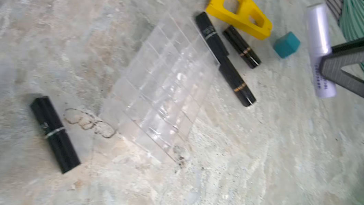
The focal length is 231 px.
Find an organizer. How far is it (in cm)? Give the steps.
Position in the image: (163, 92)
Edge pixels: (132, 61), (201, 104)
Size in pixels = √((201 - 132)² + (104 - 61)²) = 81 px
Physical size ≈ 11.3 cm
Depth = focal length × physical size / size in pixels = 231 × 11.3 / 81 = 32.2 cm
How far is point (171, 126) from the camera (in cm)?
29.9
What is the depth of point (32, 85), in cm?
25.1
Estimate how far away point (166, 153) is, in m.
0.288
